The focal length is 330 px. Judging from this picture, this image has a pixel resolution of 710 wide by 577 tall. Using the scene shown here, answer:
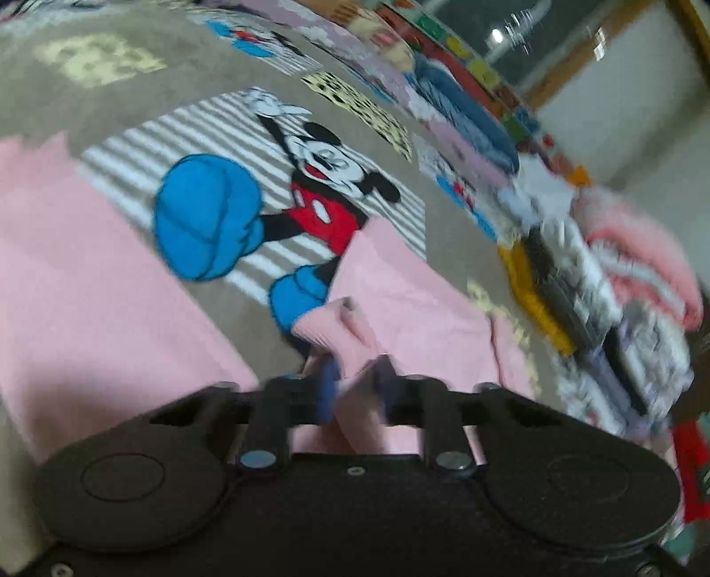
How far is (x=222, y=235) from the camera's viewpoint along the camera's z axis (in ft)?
0.611

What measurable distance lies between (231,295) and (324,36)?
1.128 meters

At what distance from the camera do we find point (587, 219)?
2.924 ft

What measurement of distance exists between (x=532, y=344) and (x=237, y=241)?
0.425 meters

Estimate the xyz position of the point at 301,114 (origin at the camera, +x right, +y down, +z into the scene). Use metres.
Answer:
(-0.075, -0.231, 0.399)

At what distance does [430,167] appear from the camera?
0.648 metres

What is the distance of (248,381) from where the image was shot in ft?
0.440

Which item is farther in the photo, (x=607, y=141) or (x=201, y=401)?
(x=607, y=141)

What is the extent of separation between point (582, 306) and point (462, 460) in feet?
1.738

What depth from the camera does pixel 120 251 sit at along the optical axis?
0.409ft

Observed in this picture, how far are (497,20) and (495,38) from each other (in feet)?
0.339

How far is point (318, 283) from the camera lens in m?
0.216

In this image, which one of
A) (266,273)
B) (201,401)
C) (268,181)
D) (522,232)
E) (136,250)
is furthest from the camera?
(522,232)

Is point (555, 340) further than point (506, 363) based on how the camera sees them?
Yes

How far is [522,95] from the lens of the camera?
4.510ft

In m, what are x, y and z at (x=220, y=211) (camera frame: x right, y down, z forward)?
(-0.088, -0.048, 0.197)

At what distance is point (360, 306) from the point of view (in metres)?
0.222

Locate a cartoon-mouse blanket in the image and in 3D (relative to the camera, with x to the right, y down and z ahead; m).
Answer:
[249,191], at (-0.080, -0.070, 0.229)
